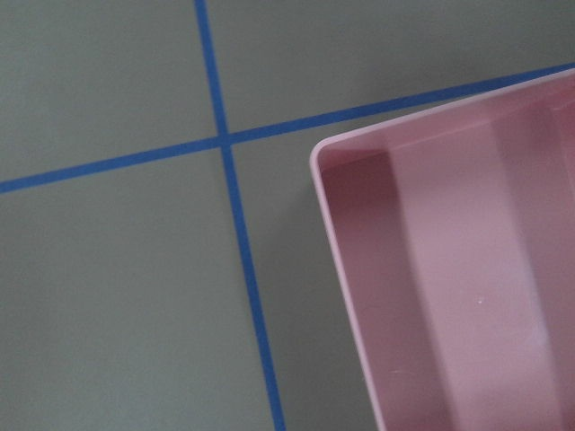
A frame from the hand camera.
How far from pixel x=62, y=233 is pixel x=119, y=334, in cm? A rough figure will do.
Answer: Around 11 cm
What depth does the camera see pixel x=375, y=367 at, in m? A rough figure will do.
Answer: Around 0.38 m
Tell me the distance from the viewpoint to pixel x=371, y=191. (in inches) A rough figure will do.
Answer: Around 15 in
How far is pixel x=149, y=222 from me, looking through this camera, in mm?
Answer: Around 387 mm
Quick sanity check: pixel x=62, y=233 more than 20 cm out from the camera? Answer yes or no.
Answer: Yes
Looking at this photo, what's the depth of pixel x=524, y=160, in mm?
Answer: Around 382 mm
